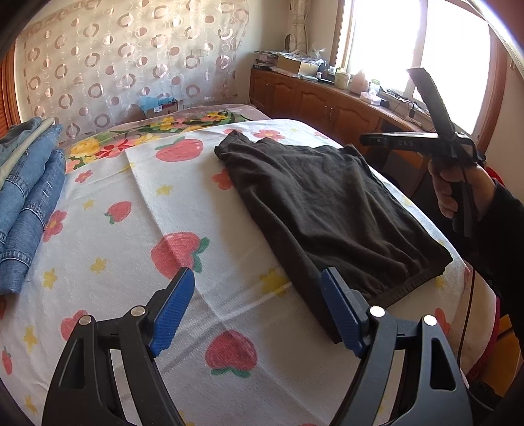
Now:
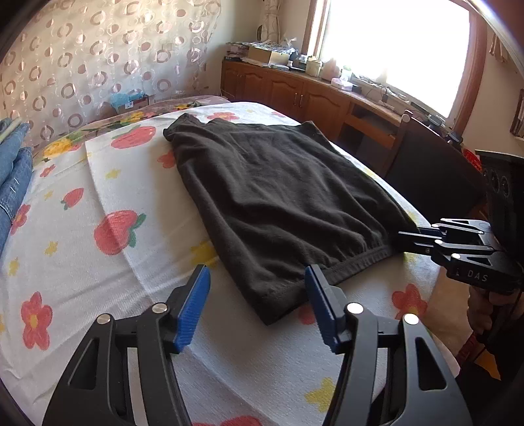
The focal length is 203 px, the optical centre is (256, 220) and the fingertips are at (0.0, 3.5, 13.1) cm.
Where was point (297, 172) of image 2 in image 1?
[348, 201]
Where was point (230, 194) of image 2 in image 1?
[296, 225]
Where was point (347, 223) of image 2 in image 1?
[392, 254]
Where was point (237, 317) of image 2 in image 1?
[306, 339]
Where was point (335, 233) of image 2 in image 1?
[387, 265]
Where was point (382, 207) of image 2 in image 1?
[419, 237]
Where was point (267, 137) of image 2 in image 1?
[317, 162]
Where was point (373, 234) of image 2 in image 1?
[413, 263]
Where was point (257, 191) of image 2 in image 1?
[318, 221]
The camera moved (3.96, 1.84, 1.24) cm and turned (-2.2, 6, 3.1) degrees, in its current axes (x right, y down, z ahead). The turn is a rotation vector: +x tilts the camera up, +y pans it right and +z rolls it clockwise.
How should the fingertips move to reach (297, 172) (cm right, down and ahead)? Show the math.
Match in image 1: (348, 201)
Lens distortion: too large to triangulate
Estimated depth ≈ 21.3 cm
Right of the camera ≈ 4.5 cm
Down from the camera ≈ -5.2 cm
From the fingertips = (right, down, depth) − fingertips = (4.5, -5.2, 21.3) − (0.0, 3.5, 13.1) = (4.5, -8.7, 8.2) cm
Between the fingers? no
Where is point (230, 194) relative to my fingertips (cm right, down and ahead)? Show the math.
Match in image 1: (296, 225)
Lens distortion: small
Corrected for the turn = (296, 225) rotated by (2.2, -6, -3.1) degrees = (274, 216)
Parallax in x = 274 − 230 = 44 px
Pixels from centre = 274 − 256 = 18 px
Depth = (focal length × move right − pixels from centre × move ahead) / parallax = (203 × 3.96 − 18 × 1.24) / 44 = (803.88 − 22.32) / 44 = 781.56 / 44 = 17.8 cm
Right of the camera = (x − centre x) × depth / focal length = (230 − 256) × 17.8 / 203 = -2.3 cm
Down from the camera = (y − centre y) × depth / focal length = (194 − 220) × 17.8 / 203 = -2.3 cm
From the fingertips = (right, down, depth) − fingertips = (-2.3, -2.3, 17.8) − (0.0, 3.5, 13.1) = (-2.3, -5.8, 4.7) cm
Between the fingers? no
